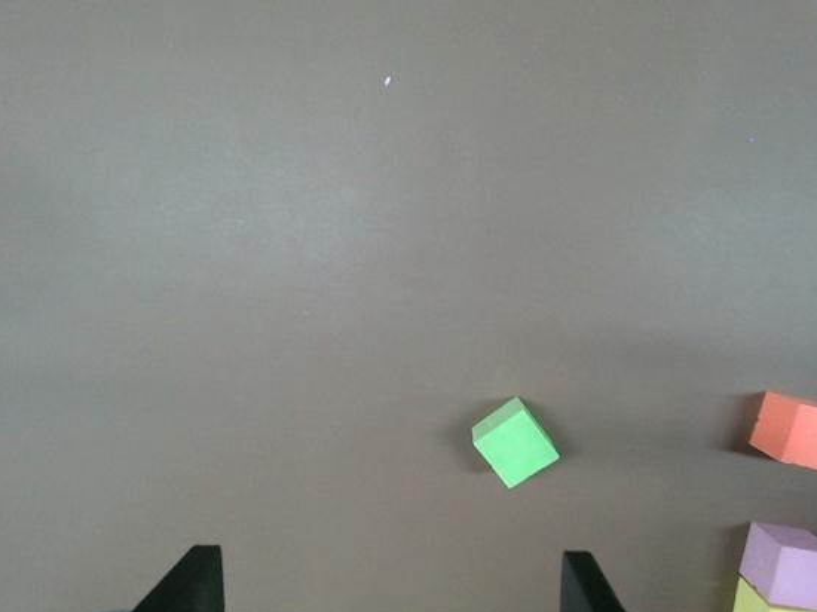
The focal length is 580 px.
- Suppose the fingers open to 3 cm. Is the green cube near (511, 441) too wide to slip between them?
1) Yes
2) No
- 1)
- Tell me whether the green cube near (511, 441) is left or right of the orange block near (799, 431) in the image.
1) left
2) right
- 1)
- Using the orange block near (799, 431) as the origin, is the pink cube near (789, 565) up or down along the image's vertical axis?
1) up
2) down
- 2)
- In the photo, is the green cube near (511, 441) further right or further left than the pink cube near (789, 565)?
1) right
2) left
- 2)
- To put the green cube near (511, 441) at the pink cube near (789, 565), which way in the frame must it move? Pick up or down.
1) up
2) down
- 2)
